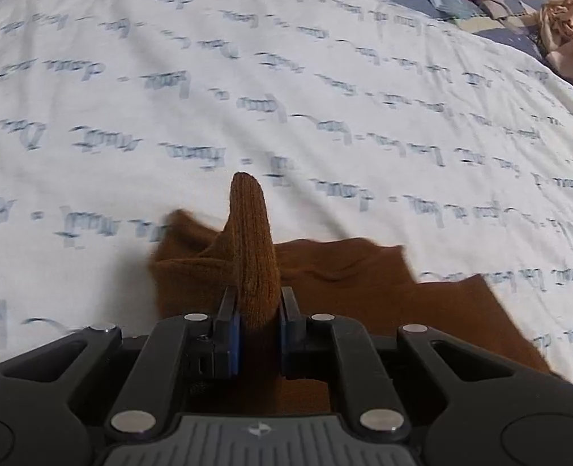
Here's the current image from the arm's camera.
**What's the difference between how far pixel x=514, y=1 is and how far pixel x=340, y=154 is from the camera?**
784 millimeters

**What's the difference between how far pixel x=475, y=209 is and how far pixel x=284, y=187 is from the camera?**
73 millimeters

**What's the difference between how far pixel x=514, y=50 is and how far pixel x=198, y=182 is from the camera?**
306 millimeters

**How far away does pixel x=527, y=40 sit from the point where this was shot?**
909 millimeters

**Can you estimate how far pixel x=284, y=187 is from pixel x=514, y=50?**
538 millimeters

